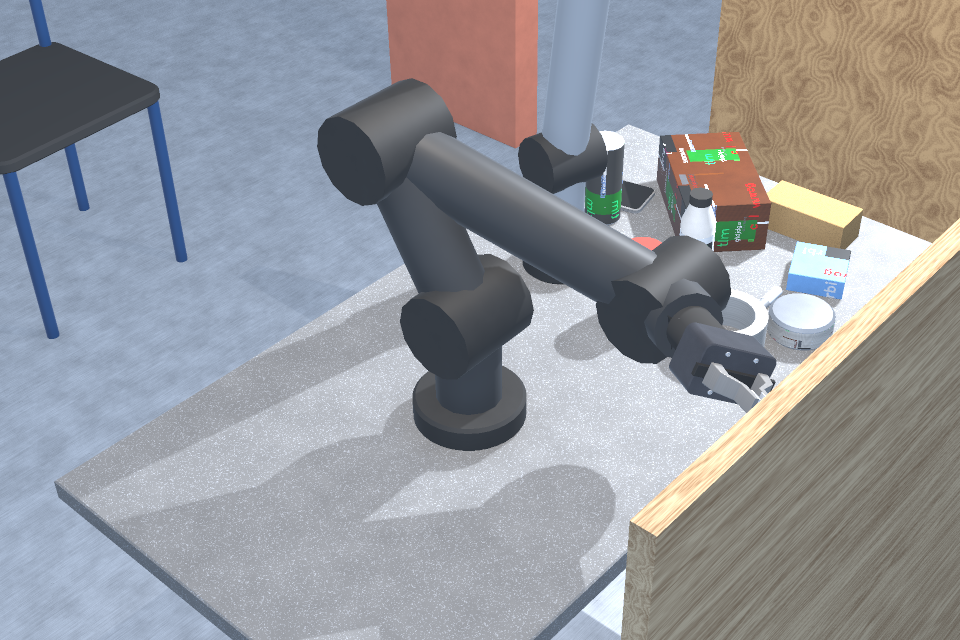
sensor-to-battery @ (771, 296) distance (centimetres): 176
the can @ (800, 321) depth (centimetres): 168
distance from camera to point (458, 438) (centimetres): 154
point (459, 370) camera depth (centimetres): 148
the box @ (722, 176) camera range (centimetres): 189
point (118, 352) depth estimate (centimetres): 292
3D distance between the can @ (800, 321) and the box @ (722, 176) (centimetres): 30
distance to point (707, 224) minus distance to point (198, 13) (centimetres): -260
